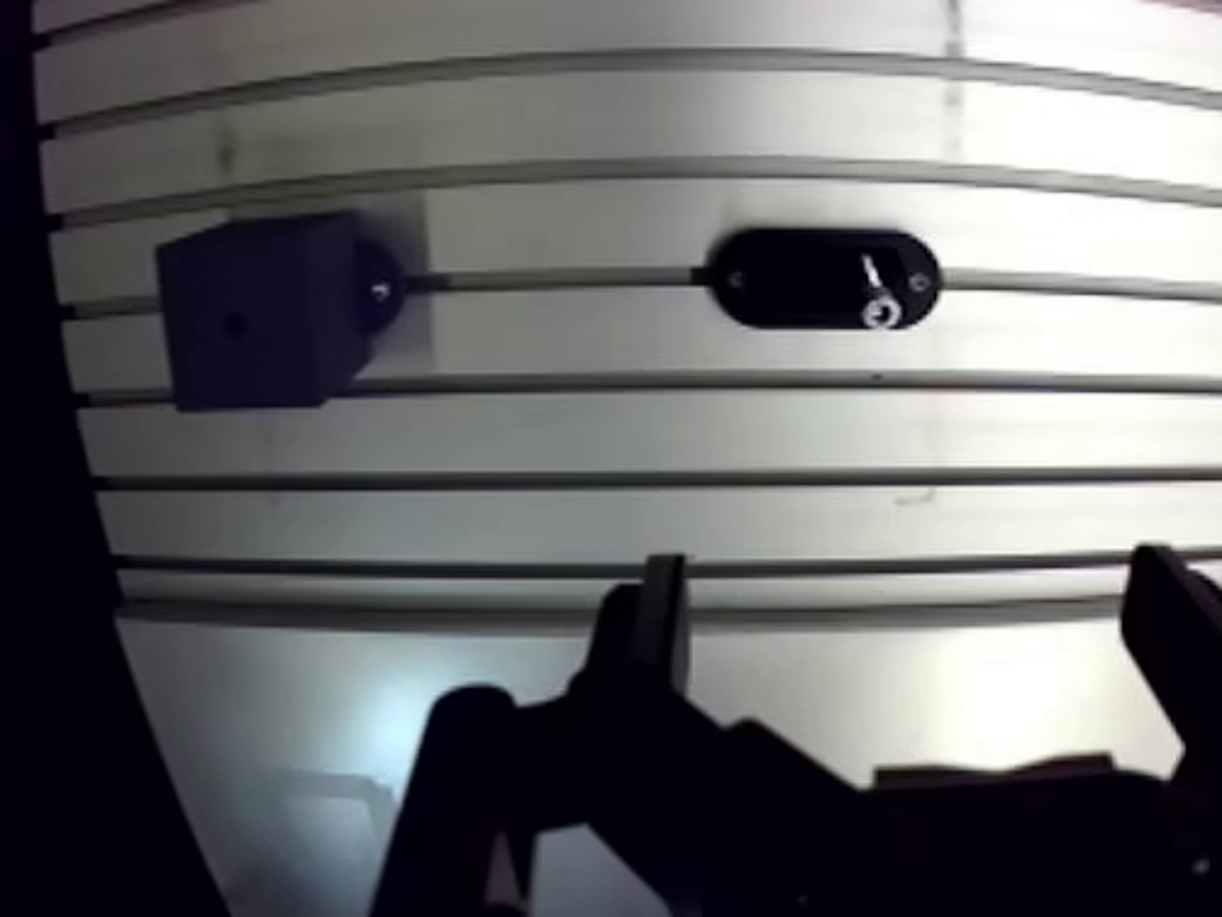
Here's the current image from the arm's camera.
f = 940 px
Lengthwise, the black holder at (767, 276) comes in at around 11.0 cm.
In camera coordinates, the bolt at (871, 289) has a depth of 41.2 cm.
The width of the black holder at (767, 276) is 4.5 cm.
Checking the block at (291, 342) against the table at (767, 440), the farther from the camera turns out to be the table.
